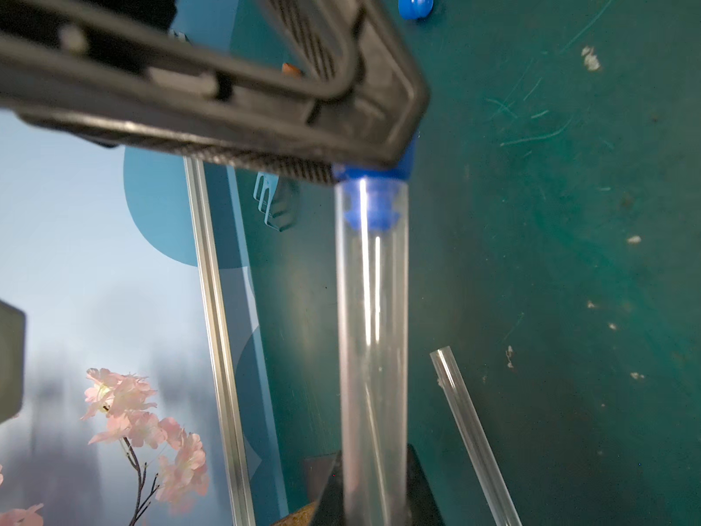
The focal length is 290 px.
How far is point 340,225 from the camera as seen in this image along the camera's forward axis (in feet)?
0.21

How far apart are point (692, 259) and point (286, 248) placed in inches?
15.91

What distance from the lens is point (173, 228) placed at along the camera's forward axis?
0.56 meters

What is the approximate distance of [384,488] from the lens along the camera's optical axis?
0.203ft

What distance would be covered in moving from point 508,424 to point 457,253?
0.10 meters

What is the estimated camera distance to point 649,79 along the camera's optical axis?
0.11 meters

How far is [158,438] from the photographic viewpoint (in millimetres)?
360

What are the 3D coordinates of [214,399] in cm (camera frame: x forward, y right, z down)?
(51.3, -23.3, 22.1)

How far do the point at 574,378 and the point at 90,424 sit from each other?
1.973ft

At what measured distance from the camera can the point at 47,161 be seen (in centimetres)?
51.6

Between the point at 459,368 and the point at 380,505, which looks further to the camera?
the point at 459,368

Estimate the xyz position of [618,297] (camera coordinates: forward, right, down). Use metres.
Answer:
(0.120, 0.118, 0.014)

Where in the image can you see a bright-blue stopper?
(373,202)

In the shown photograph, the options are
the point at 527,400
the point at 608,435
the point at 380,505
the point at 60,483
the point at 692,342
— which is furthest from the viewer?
the point at 60,483

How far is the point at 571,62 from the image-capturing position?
0.14 m

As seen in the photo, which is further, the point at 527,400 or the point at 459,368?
the point at 459,368

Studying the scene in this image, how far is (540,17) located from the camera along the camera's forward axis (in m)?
0.15

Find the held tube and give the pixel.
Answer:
(373,318)

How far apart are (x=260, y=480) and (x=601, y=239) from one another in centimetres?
58.8
